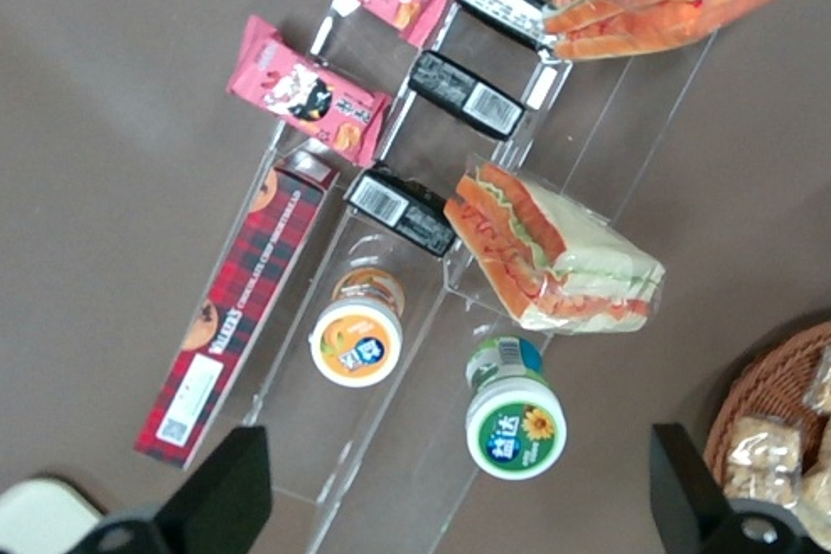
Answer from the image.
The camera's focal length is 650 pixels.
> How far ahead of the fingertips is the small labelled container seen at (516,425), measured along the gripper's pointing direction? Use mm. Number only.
189
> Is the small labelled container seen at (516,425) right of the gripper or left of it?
right
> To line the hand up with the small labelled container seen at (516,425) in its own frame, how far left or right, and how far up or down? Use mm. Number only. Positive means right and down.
14, 90
